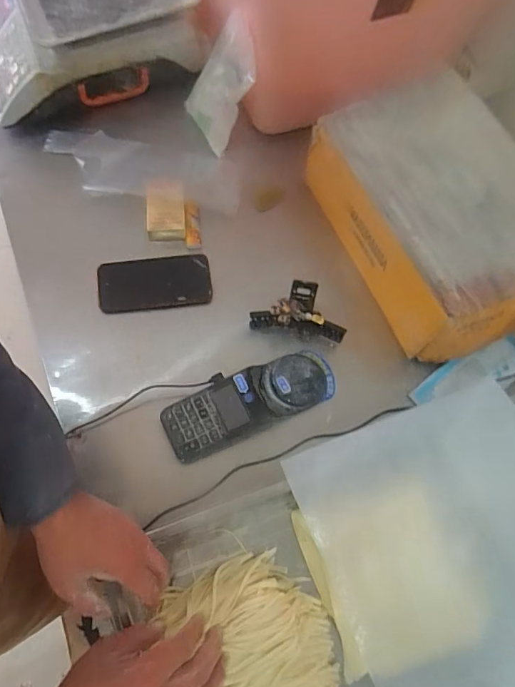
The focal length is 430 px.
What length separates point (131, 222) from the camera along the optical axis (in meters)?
0.624

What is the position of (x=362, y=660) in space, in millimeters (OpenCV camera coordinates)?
(112, 349, 436)

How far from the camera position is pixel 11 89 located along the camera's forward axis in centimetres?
65.3

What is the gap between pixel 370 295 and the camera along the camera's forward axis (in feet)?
2.077

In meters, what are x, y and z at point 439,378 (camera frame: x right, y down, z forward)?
(0.232, 0.056, 0.596)

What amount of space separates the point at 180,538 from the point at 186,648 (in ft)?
0.444

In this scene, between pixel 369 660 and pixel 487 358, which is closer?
pixel 369 660

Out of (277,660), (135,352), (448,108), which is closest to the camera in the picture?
(277,660)

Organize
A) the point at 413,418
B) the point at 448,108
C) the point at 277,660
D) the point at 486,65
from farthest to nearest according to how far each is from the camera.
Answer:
1. the point at 486,65
2. the point at 448,108
3. the point at 413,418
4. the point at 277,660

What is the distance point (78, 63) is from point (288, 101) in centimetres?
30.9

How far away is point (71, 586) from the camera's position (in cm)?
30.6

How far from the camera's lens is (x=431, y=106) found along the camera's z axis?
63.2 centimetres

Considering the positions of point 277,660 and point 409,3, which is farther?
point 409,3

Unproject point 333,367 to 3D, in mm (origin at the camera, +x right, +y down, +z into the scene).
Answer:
(96, 41, 596)

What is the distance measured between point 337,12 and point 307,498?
59.2 cm

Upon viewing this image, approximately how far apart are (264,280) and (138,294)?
0.591 feet

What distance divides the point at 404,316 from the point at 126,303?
36.3 cm

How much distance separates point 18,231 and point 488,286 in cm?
60.3

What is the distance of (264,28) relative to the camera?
0.626 meters

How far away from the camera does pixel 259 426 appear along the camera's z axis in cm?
51.8

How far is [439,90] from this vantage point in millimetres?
649

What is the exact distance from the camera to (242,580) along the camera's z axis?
445 mm

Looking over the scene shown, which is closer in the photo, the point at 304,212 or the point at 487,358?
the point at 487,358
